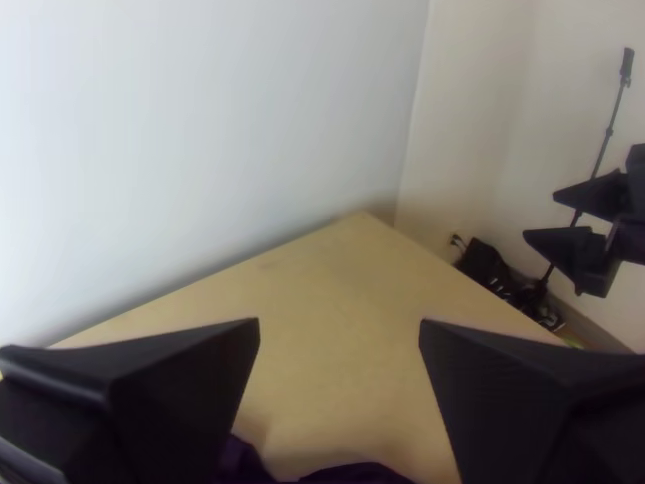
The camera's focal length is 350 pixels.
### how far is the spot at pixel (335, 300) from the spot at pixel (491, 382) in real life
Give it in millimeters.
about 560 millimeters

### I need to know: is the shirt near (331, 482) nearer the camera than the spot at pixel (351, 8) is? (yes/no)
yes

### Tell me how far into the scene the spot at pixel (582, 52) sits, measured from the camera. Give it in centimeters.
about 90.7 centimeters

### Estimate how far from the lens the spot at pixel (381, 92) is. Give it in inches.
about 33.7 inches

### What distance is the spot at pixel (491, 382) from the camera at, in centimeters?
about 6.6 centimeters

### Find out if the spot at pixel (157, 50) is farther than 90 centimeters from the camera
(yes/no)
no

